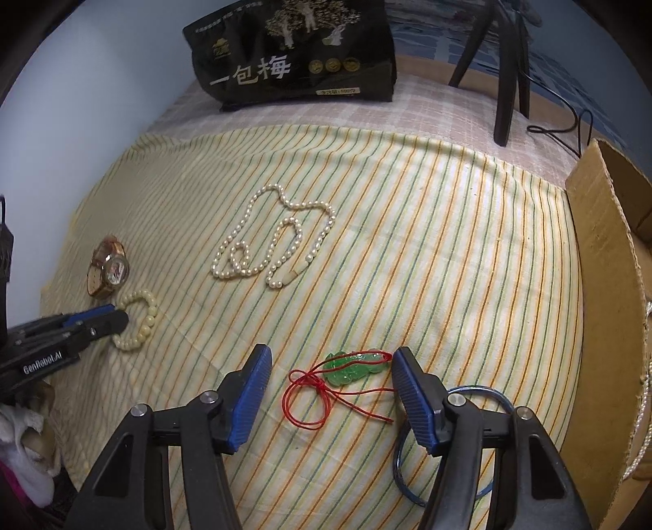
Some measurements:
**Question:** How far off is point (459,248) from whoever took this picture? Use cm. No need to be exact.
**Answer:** It's 13 cm away.

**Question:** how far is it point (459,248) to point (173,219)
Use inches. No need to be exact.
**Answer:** approx 9 in

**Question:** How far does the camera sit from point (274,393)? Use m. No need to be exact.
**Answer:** 0.12 m.

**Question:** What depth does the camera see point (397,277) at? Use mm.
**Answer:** About 134 mm.

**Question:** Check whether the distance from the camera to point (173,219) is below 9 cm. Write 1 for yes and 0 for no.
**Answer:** 0

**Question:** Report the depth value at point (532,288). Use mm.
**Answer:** It's about 115 mm away.

